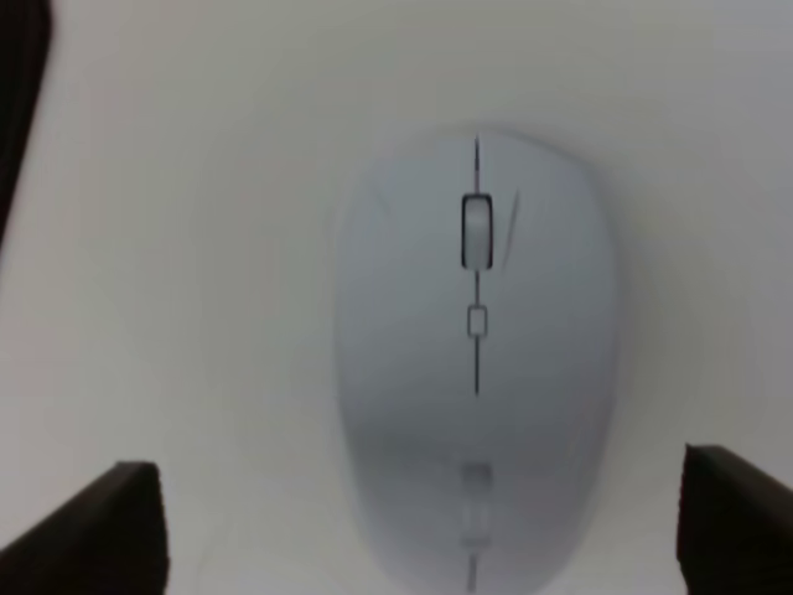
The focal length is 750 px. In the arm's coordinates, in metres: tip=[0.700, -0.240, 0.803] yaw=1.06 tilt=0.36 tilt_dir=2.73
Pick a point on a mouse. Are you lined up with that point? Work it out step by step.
Mouse: at (477, 373)
Where the gripper would land: (411, 422)
Offset right in the picture ≈ 0.014 m
Offset up in the picture ≈ 0.011 m
Picture right, in the arm's axes = (cos(yaw), sin(yaw)) = (cos(1.06), sin(1.06)) = (0.489, 0.872)
Picture up, in the arm's axes = (-sin(yaw), cos(yaw)) = (-0.872, 0.489)
Move = offset right × picture right + offset up × picture up = 0.014 × (0.489, 0.872) + 0.011 × (-0.872, 0.489) = (-0.003, 0.018) m
New position = tip + move = (0.700, -0.240) + (-0.003, 0.018) = (0.697, -0.222) m
Length of the move = √((-0.003)² + 0.018²) = 0.018 m
Lined up (within 0.02 m)? 0.018 < 0.02, so yes
